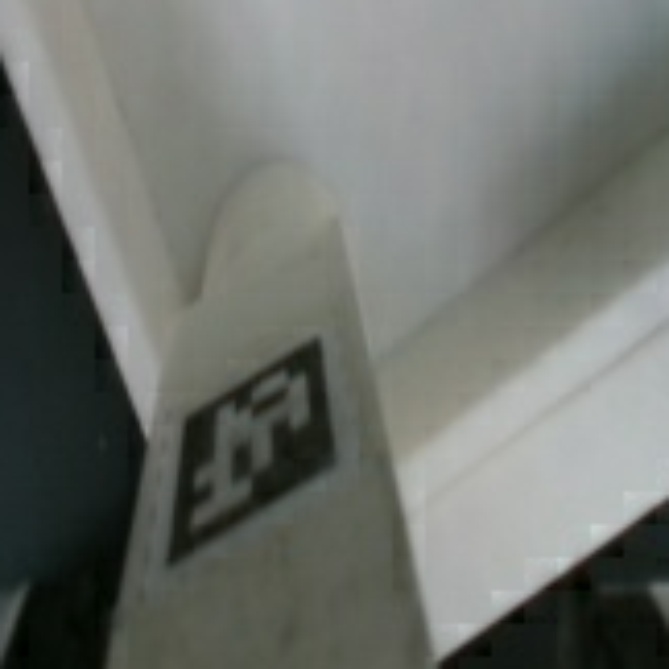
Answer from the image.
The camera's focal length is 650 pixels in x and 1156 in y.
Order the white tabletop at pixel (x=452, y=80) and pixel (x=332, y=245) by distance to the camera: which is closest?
Pixel (x=332, y=245).
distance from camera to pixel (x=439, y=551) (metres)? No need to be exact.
Approx. 0.14 m.
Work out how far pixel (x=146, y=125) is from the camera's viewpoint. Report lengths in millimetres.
Approx. 137 mm.
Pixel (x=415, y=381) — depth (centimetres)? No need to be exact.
Approx. 14 cm.
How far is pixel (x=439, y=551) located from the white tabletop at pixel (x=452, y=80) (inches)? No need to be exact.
Approx. 2 in.
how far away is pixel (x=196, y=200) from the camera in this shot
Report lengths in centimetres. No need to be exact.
Approx. 14 cm.
